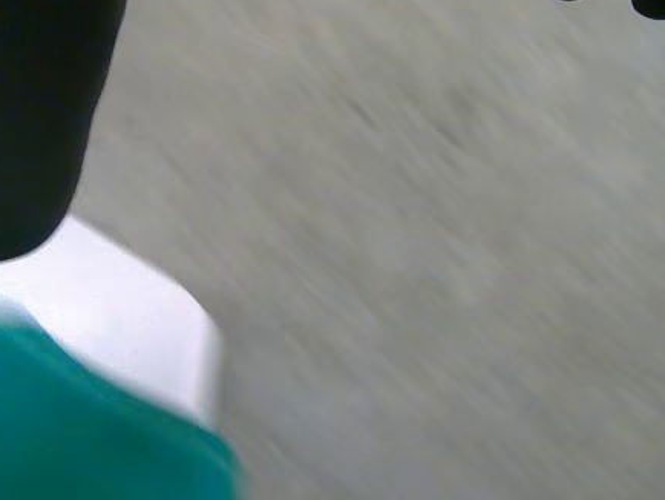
the surface at 644,206/the surface at 132,428 farther from lens: surface at 644,206
the surface at 442,302 z distance from camera (inches): 22.3
the surface at 523,494 depth estimate (inches): 26.3
camera-to-surface at 157,381 distance (inches): 15.5
